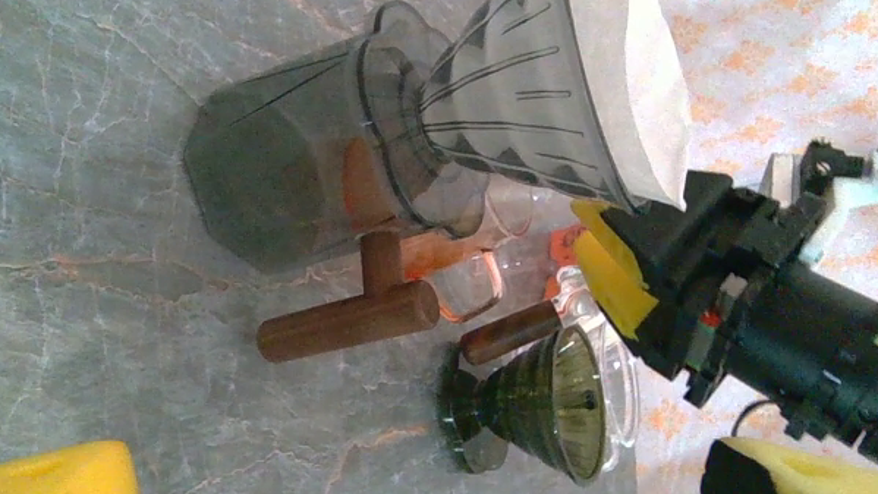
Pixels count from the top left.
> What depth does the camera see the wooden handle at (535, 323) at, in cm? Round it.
Approximately 35 cm
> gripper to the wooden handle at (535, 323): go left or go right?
Right
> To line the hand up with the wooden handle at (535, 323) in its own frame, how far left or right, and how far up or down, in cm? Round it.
7 cm right, 12 cm down
